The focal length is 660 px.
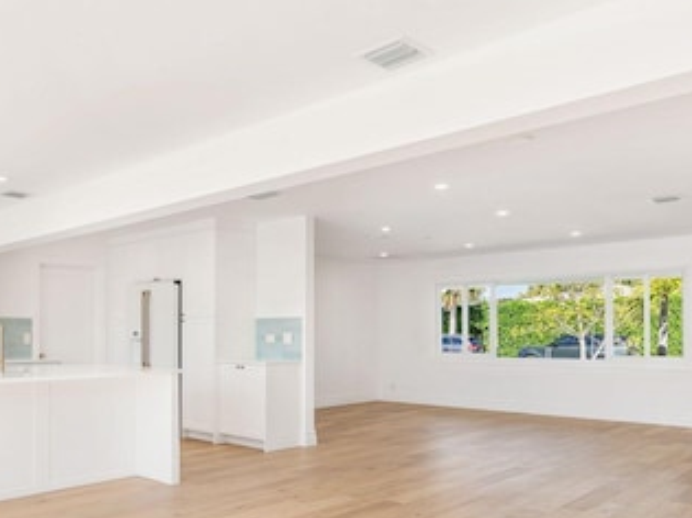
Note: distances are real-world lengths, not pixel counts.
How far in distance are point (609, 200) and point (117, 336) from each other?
576 centimetres

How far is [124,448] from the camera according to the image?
5.06 meters

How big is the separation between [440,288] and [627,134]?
699 cm

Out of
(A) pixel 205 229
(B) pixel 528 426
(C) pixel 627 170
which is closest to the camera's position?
(C) pixel 627 170

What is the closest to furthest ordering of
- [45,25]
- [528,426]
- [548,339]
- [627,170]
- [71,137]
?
[45,25] → [71,137] → [627,170] → [528,426] → [548,339]

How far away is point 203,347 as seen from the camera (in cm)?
747

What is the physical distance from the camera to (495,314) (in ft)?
36.7

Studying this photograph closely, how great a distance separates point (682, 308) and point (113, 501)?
812 cm

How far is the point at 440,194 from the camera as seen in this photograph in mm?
6437

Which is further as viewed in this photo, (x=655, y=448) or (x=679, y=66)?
(x=655, y=448)

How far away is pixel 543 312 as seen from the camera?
10814 mm

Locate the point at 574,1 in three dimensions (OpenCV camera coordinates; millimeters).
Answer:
(855, -988, 2950)

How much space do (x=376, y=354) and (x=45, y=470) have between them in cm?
809

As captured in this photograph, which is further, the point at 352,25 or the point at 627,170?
the point at 627,170

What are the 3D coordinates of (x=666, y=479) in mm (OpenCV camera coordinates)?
(2625, 1881, 5938)

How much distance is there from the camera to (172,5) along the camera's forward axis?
106 inches

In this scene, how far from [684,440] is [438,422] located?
2.77m

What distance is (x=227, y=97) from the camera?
374 cm

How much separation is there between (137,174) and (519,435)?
5558 millimetres

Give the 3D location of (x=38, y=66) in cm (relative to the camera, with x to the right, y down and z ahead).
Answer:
(-151, -94, 316)

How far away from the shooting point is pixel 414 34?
3.12 metres

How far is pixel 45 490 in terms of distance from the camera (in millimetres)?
4425
